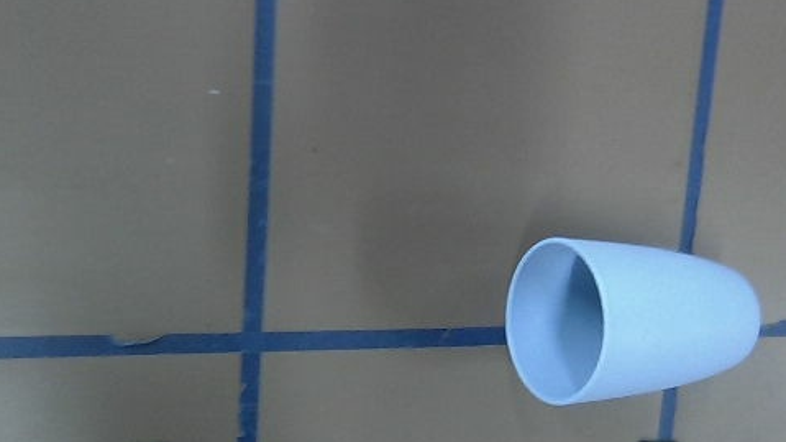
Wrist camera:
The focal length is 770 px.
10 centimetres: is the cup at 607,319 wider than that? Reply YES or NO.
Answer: NO
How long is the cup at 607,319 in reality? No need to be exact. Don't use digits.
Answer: twelve centimetres
